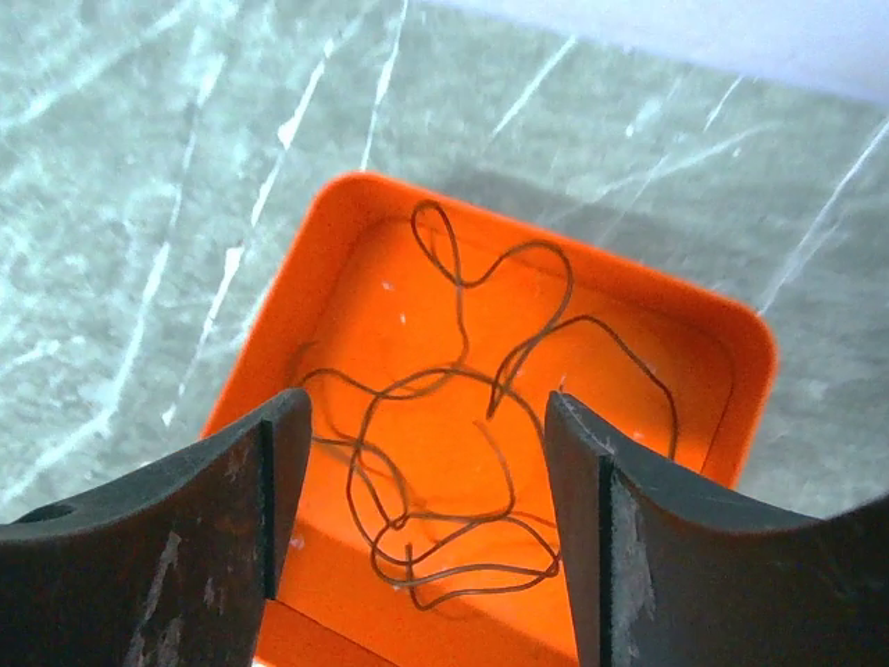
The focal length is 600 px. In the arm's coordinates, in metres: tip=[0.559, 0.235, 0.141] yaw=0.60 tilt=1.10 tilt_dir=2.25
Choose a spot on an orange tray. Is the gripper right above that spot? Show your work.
Orange tray: pixel (359, 309)
Going straight down, the gripper lands at: (481, 435)
Gap right in the picture: about -0.058 m
Gap up in the picture: about 0.059 m
Picture right, in the arm's axes = (cos(yaw), sin(yaw)) = (cos(0.60), sin(0.60)) = (0.825, 0.565)
Picture up, in the arm's axes = (-sin(yaw), cos(yaw)) = (-0.565, 0.825)
Move = gap right * picture right + gap up * picture up = -0.058 * (0.825, 0.565) + 0.059 * (-0.565, 0.825) = (-0.081, 0.016) m
Goal = tip + move = (0.559, 0.235) + (-0.081, 0.016) = (0.478, 0.251) m
Distance to move = sqrt((-0.081)^2 + 0.016^2) = 0.083 m
Lined up (within 0.02 m)? 0.083 >= 0.02, so no
